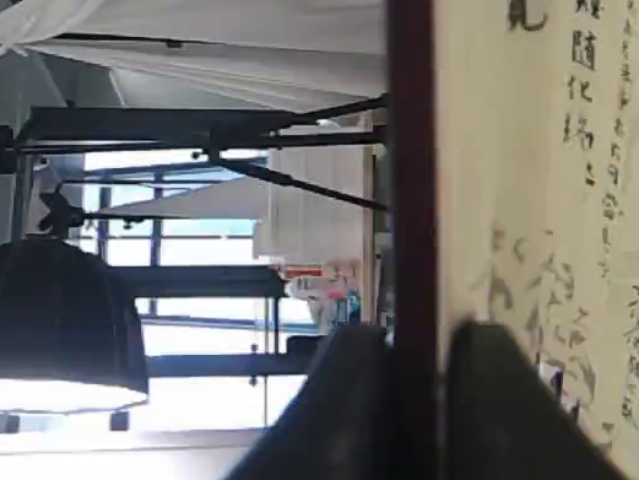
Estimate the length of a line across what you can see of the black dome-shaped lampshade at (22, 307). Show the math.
True size ≈ 53.2 cm
Edges: (22, 240), (22, 411)
Size in pixels = 411 − 240 = 171 px
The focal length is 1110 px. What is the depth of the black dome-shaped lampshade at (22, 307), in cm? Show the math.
Depth = focal length × true size ÷ size in pixels = 1110 × 53.2 ÷ 171 = 345.3 cm
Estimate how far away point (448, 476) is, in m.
0.092
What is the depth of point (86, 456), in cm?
362.9
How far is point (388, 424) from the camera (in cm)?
9.8
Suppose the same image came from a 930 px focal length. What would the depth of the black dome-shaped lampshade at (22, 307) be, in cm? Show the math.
Depth = focal length × true size ÷ size in pixels = 930 × 53.2 ÷ 171 = 289.3 cm
